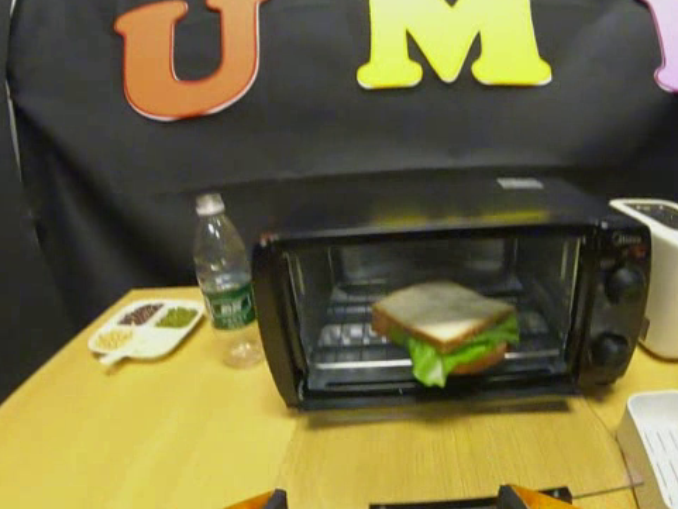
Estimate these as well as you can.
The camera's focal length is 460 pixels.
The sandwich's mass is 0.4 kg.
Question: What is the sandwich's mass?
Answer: 0.4 kg

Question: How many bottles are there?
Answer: One

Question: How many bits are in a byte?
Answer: Eight bits

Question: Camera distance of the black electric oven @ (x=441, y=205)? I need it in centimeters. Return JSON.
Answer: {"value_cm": 42.5}

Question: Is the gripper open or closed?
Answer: The gripper is open.

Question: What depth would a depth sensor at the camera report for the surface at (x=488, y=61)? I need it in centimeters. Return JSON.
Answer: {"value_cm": 71.7}

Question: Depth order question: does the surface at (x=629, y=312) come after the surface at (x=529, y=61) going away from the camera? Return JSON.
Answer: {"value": false}

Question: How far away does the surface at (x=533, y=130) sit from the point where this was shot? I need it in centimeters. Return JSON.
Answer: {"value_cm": 73.2}

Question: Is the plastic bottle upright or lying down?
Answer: Standing upright

